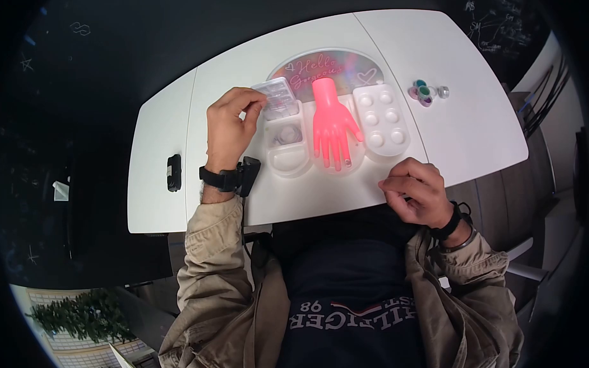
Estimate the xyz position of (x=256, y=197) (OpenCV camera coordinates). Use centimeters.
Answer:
(-8.3, 3.0, 42.2)

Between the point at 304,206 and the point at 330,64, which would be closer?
the point at 330,64

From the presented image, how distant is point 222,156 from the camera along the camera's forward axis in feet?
0.927

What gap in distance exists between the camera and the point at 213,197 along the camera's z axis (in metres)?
0.298

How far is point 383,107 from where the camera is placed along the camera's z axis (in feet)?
1.108

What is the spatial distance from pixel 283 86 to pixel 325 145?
13.5 centimetres

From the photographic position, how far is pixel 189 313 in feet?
0.708

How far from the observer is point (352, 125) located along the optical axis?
326 mm

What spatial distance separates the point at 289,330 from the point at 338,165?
10.48 inches

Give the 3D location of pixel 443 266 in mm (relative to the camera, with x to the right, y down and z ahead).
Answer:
(274, 153, 258)

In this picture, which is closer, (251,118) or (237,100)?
(237,100)

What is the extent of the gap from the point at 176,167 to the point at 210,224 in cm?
31.0

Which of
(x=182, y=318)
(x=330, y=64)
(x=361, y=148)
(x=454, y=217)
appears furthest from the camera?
(x=361, y=148)

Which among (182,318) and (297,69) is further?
(297,69)

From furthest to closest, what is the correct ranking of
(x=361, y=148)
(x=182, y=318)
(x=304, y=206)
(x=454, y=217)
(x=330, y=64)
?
(x=304, y=206), (x=361, y=148), (x=330, y=64), (x=454, y=217), (x=182, y=318)

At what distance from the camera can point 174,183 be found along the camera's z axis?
0.491 m

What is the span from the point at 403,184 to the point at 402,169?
25 millimetres

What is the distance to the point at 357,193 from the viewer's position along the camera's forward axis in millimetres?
370

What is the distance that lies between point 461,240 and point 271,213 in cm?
37.5

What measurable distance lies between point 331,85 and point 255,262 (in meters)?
0.448

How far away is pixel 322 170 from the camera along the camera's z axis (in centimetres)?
39.4

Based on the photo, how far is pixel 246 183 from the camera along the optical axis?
0.347m

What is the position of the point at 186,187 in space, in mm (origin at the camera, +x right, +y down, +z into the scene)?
(-306, 13, 496)
